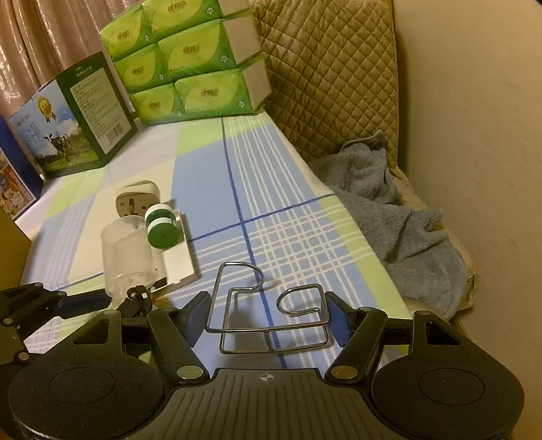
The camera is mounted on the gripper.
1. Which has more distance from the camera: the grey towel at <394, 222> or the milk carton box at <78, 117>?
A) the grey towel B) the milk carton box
A
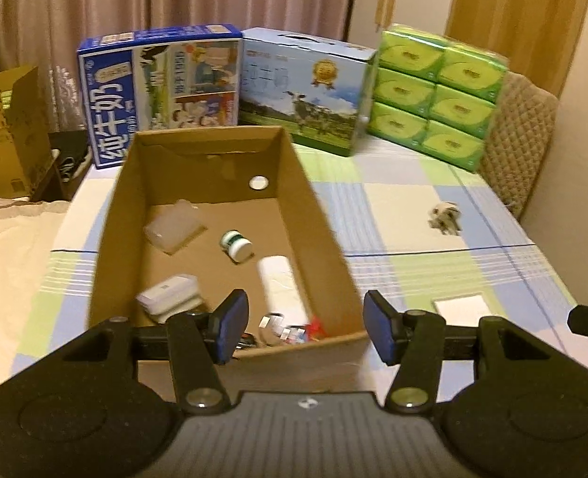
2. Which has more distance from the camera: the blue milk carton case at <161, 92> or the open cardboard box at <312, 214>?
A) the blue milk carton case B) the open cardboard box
A
